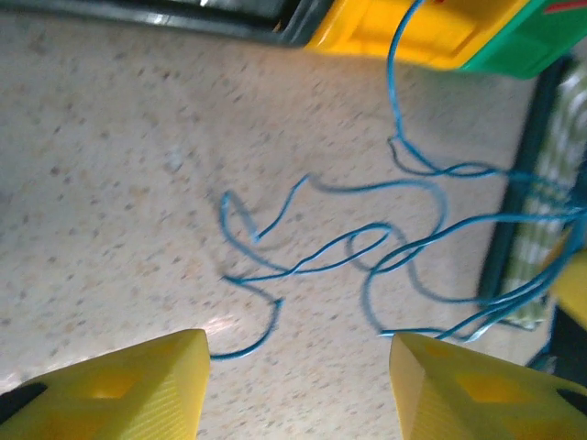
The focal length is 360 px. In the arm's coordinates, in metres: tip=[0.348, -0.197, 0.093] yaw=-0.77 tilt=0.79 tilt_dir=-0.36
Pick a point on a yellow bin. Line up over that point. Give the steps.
Yellow bin: at (447, 31)
Spot straight below the gripper: (173, 276)
Gap right in the picture ≈ 0.125 m
Gap up in the picture ≈ 0.110 m
Picture right, in the arm's axes = (cos(yaw), sin(yaw)) = (cos(-0.77), sin(-0.77)) = (0.718, -0.696)
Picture up, in the arm's axes = (-sin(yaw), cos(yaw)) = (0.696, 0.718)
Move = gap right × picture right + gap up × picture up = 0.125 × (0.718, -0.696) + 0.110 × (0.696, 0.718) = (0.166, -0.008) m
Target = tip + move = (0.348, -0.197) + (0.166, -0.008) = (0.514, -0.205) m
Length of the move = √(0.166² + (-0.008)²) = 0.166 m
Lined up before the move (within 0.02 m)? 0.166 ≥ 0.02, so no
